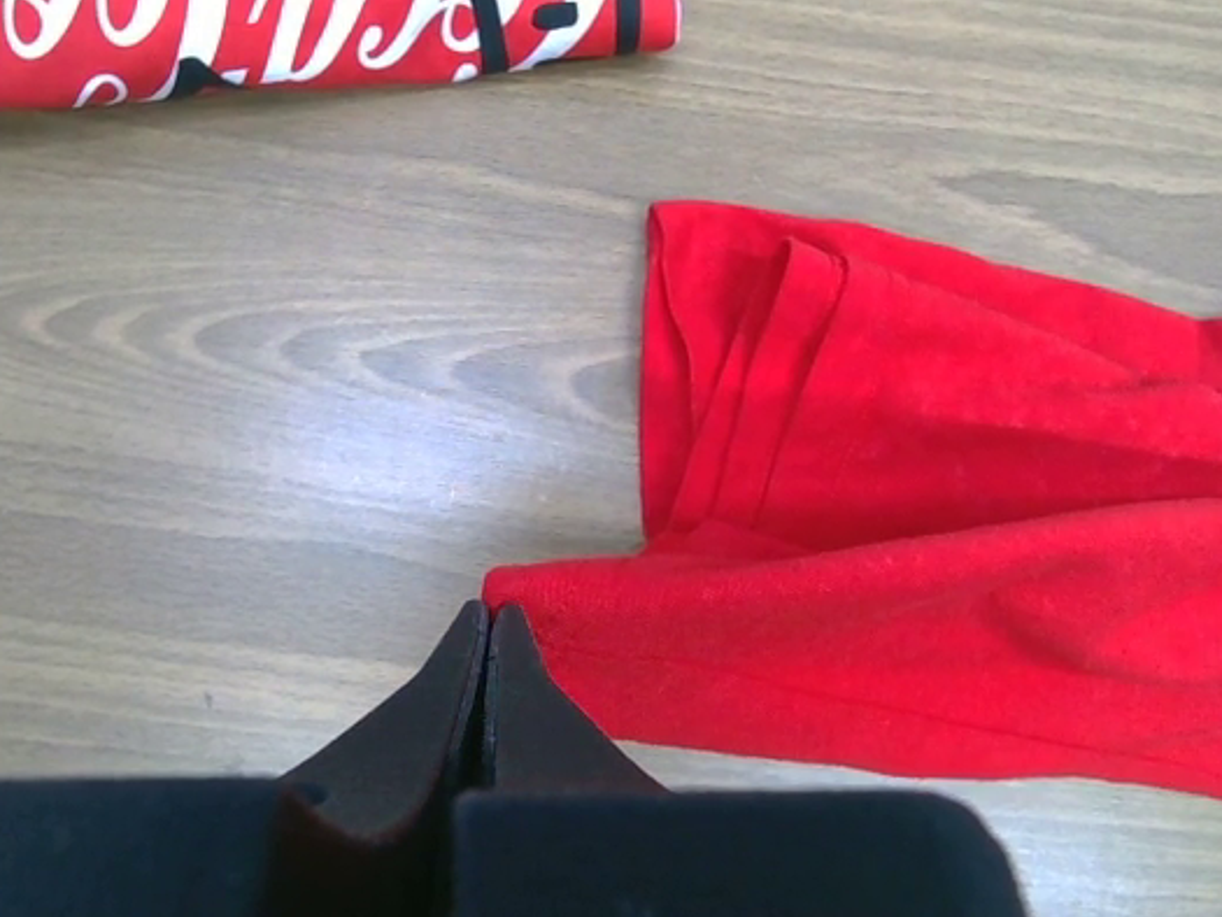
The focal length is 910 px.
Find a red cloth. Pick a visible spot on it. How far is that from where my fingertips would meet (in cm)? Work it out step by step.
Where the fingertips would meet: pixel (490, 624), depth ≈ 14.9 cm
Red cloth: pixel (955, 487), depth ≈ 27.2 cm
Ahead = object depth - fingertip depth = 27.2 - 14.9 = 12.3 cm
Right of the fingertips ≈ 13.4 cm
Down from the fingertips ≈ -2.5 cm
Distance = sqrt(ahead^2 + right^2 + down^2) = sqrt(12.3^2 + 13.4^2 + (-2.5)^2) = 18.4 cm
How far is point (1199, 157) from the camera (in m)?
0.277
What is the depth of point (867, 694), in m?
0.272
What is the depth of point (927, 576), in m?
0.255
